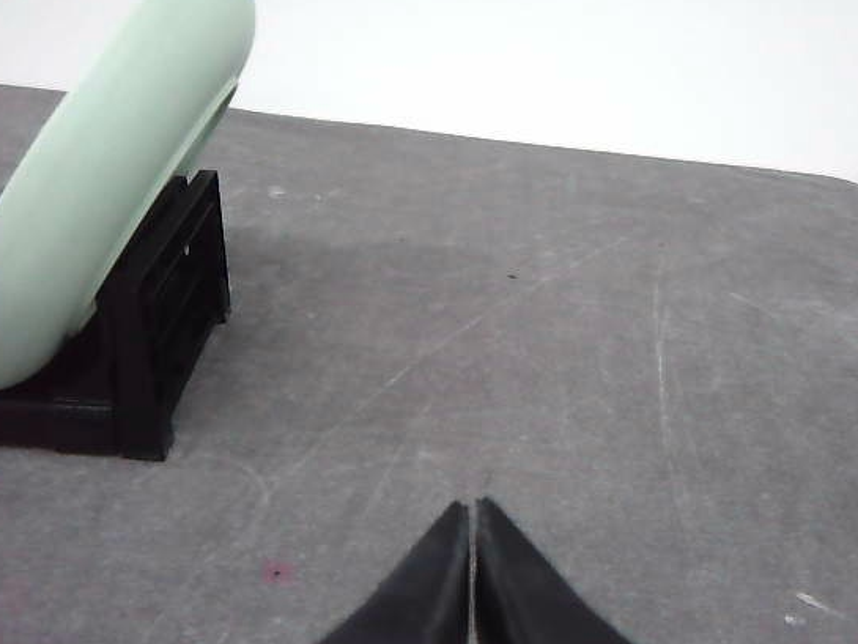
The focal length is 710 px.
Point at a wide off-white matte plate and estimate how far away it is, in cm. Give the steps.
Position in the image: (129, 131)
Edges: (34, 141), (143, 213)
Apparent size = sqrt((143 - 34)^2 + (213 - 141)^2) = 131 px
Physical size: about 3.8 cm
Depth = focal length * physical size / apparent size = 710 * 3.8 / 131 = 20.6 cm
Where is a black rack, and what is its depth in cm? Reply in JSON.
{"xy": [104, 399], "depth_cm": 27.4}
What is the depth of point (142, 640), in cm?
22.0
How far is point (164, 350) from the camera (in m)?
0.285
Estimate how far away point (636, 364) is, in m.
0.381
